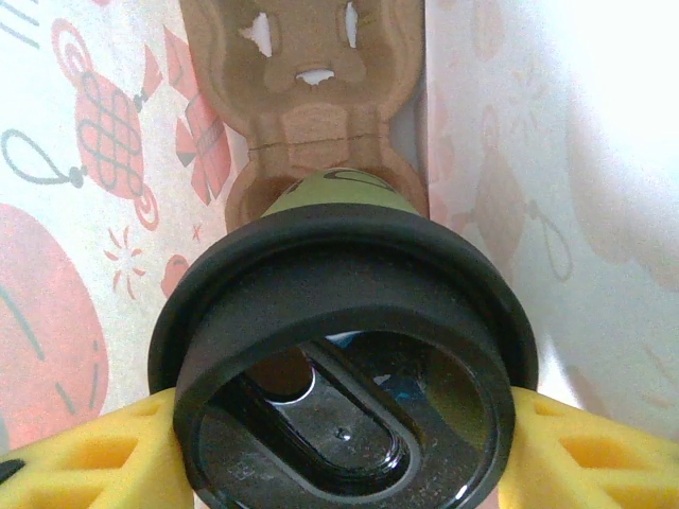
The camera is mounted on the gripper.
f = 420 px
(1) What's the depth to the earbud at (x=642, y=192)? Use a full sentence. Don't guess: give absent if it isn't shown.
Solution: absent
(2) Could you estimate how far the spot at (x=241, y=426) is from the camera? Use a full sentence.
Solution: The distance from the camera to the spot at (x=241, y=426) comes out to 0.077 m.
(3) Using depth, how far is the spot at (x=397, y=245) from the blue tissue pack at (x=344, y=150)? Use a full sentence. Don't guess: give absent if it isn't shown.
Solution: absent
